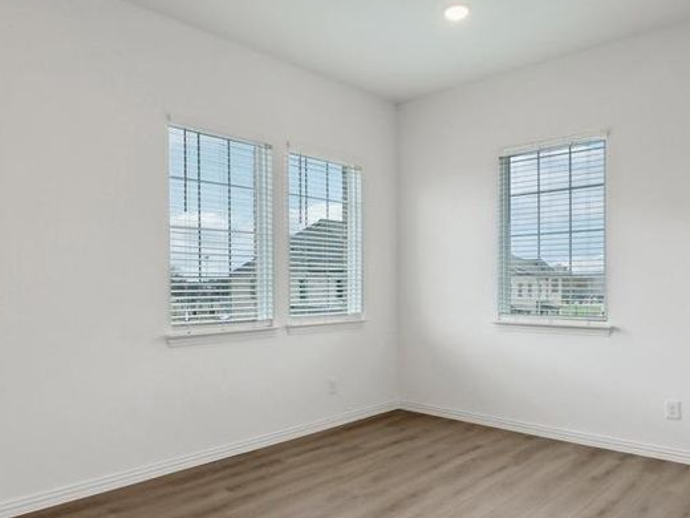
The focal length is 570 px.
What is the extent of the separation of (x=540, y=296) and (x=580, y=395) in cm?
82

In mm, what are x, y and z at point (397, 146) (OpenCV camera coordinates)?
(514, -1065, 5572)

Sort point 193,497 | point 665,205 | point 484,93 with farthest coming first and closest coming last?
point 484,93
point 665,205
point 193,497

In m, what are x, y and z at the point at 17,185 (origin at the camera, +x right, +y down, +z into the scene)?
(-1.74, -0.38, 3.17)

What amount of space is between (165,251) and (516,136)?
113 inches

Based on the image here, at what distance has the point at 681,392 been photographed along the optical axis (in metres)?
3.73

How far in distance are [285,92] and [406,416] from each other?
2979 mm

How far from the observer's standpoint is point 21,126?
3.21 metres

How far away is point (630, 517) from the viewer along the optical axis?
2842 millimetres

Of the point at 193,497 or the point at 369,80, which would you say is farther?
the point at 369,80

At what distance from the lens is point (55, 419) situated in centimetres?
323

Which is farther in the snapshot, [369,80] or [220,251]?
[369,80]

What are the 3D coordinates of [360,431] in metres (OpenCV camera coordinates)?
(0.13, 1.43, 4.67)

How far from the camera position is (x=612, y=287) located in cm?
409

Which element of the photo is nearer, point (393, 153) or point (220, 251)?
point (220, 251)

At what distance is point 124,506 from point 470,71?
4005mm

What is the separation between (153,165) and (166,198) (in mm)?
219

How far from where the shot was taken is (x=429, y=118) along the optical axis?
5.32 m

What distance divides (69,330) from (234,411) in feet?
4.24

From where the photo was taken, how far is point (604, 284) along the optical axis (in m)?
4.13

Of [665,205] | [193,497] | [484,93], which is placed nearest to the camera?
[193,497]

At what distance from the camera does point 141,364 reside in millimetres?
3608

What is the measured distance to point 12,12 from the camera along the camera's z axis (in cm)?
323
